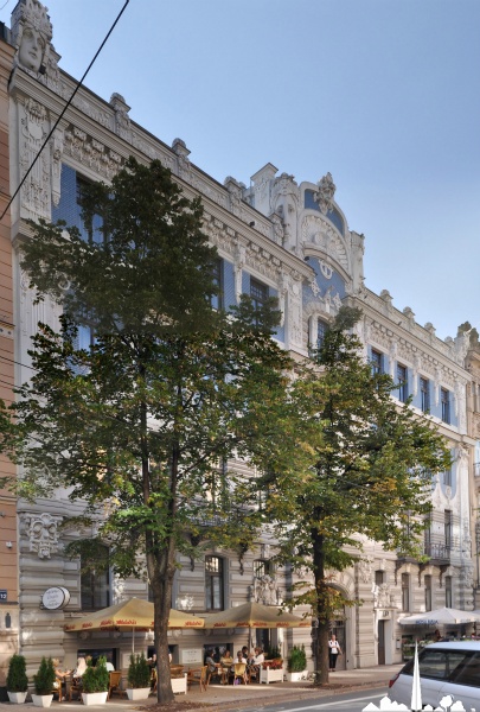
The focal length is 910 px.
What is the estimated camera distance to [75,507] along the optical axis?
2597cm

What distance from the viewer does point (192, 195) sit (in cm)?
3281

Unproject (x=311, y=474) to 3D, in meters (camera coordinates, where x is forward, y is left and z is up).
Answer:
(21.61, -1.68, -2.79)

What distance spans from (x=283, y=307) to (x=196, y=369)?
54.3 ft

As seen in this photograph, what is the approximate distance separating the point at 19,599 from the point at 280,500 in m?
7.30

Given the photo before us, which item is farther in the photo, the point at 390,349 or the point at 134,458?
the point at 390,349

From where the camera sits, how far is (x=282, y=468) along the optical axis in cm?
2134

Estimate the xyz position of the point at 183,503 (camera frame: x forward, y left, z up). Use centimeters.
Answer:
(2236, 139, -362)

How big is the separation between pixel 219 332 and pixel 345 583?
67.0ft

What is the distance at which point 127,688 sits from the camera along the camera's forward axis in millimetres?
24234

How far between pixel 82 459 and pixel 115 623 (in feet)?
15.8

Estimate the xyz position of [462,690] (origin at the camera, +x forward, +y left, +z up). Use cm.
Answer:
(1177, -287, -430)

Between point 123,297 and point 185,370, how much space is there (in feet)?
7.64

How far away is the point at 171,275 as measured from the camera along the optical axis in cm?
2148

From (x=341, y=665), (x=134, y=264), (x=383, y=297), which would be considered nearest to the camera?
(x=134, y=264)

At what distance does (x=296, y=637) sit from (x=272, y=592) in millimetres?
2418

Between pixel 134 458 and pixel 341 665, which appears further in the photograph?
pixel 341 665

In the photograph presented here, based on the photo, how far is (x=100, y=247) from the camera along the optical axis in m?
22.4

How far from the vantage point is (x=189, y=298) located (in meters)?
21.9

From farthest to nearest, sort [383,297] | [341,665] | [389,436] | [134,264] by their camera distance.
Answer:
[383,297] > [341,665] > [389,436] > [134,264]

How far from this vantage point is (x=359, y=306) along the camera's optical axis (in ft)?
145

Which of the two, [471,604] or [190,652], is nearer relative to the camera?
[190,652]

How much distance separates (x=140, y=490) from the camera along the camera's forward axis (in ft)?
78.6
